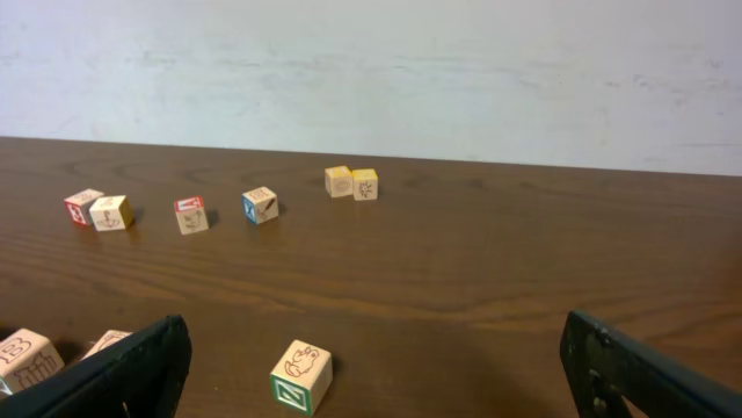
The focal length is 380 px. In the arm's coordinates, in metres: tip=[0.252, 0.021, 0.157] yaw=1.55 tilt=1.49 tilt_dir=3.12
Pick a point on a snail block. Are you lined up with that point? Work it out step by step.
Snail block: at (339, 175)
Going straight down, the gripper lands: below the image
Gap right in the image ≈ -0.040 m
Gap up in the image ≈ 0.369 m
Image right, in the arm's axes = (cos(yaw), sin(yaw)) = (cos(1.55), sin(1.55)) = (0.021, 1.000)
Image up, in the arm's axes = (-sin(yaw), cos(yaw)) = (-1.000, 0.021)
Move = gap right · image right + gap up · image up = -0.040 · (0.021, 1.000) + 0.369 · (-1.000, 0.021) = (-0.370, -0.032) m
Target = tip + move = (0.252, 0.021) + (-0.370, -0.032) = (-0.118, -0.011) m
Length of the move = √((-0.370)² + (-0.032)²) = 0.371 m
Lined up (within 0.02 m)? 0.371 ≥ 0.02, so no
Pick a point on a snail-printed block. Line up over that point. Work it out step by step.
Snail-printed block: at (303, 370)
Going straight down, the gripper lands: below the image
Gap right in the image ≈ -0.044 m
Gap up in the image ≈ 0.094 m
Image right, in the arm's axes = (cos(yaw), sin(yaw)) = (cos(1.55), sin(1.55)) = (0.021, 1.000)
Image up, in the arm's axes = (-sin(yaw), cos(yaw)) = (-1.000, 0.021)
Move = gap right · image right + gap up · image up = -0.044 · (0.021, 1.000) + 0.094 · (-1.000, 0.021) = (-0.095, -0.042) m
Target = tip + move = (0.252, 0.021) + (-0.095, -0.042) = (0.157, -0.021) m
Length of the move = √((-0.095)² + (-0.042)²) = 0.104 m
Already lined up (within 0.02 m)? 0.104 ≥ 0.02, so no
